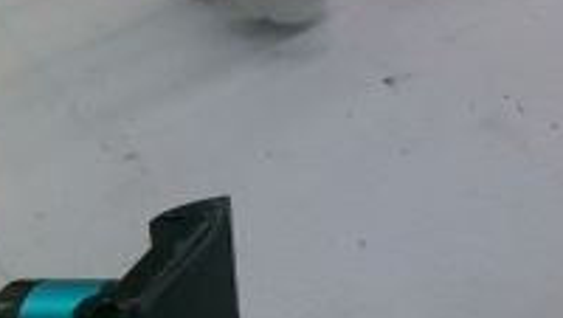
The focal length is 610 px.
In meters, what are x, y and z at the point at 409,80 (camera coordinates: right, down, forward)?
(0.057, -0.035, 0.270)

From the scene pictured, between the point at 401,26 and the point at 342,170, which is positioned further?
the point at 401,26

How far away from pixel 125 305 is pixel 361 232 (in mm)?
152

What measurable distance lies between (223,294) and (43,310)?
27mm

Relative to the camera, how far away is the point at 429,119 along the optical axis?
25.2 cm

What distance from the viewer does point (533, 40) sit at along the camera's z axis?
0.912 ft

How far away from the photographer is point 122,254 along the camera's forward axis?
22.8 centimetres

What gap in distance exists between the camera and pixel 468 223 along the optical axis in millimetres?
214

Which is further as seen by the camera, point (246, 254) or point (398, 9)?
point (398, 9)

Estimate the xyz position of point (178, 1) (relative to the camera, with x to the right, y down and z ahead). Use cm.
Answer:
(-5.1, -8.1, 33.8)

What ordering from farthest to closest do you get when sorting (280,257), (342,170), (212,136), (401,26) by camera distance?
(401,26) → (212,136) → (342,170) → (280,257)

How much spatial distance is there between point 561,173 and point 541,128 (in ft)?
0.082

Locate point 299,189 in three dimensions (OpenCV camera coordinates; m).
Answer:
(0.008, 0.012, 0.236)

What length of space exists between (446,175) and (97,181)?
137 millimetres

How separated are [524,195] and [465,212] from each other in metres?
0.024

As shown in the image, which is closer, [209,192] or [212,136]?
[209,192]

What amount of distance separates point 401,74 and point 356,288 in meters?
0.112

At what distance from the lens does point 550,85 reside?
0.256 m

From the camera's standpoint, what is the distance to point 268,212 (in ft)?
0.759

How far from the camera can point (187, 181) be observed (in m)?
0.248

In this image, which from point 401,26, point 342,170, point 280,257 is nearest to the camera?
point 280,257

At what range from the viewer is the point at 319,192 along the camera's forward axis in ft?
0.768

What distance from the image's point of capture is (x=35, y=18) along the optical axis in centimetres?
34.4
